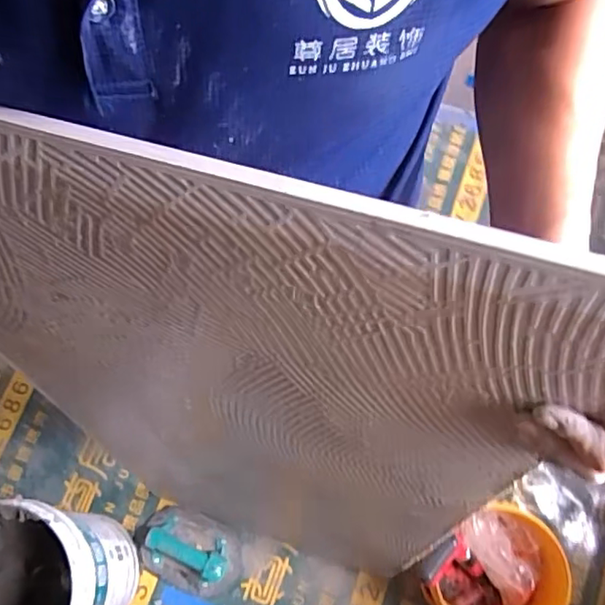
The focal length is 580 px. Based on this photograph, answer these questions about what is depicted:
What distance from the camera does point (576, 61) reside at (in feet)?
1.195

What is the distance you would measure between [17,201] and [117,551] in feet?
3.425

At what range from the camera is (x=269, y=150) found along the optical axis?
0.295 meters

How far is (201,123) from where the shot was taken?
27.6 centimetres

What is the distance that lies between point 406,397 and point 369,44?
0.225 m

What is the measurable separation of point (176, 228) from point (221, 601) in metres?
1.164

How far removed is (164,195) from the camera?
0.952 feet

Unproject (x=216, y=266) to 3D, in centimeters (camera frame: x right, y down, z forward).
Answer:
(-4.9, -1.9, 33.2)

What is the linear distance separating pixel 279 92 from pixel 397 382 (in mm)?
198

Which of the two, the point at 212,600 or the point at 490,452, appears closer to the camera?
the point at 490,452

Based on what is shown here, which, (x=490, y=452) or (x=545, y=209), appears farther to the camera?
(x=490, y=452)

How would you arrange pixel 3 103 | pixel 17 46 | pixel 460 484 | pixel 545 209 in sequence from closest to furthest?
pixel 17 46 < pixel 3 103 < pixel 545 209 < pixel 460 484

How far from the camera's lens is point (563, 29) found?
36.8 cm

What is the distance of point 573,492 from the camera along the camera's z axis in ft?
4.245

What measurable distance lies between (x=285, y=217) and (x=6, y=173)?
0.543 ft

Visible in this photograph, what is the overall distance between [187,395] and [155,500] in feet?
2.924

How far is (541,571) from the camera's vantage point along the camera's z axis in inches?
42.30

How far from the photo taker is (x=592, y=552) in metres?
1.244

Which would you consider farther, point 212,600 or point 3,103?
point 212,600

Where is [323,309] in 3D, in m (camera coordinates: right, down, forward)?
(0.012, 0.005, 0.329)

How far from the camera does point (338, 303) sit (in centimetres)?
32.0

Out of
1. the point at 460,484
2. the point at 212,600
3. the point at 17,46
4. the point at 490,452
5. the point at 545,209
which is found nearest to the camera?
the point at 17,46

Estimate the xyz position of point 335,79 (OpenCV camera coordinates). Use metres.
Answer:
(0.014, -0.095, 0.259)
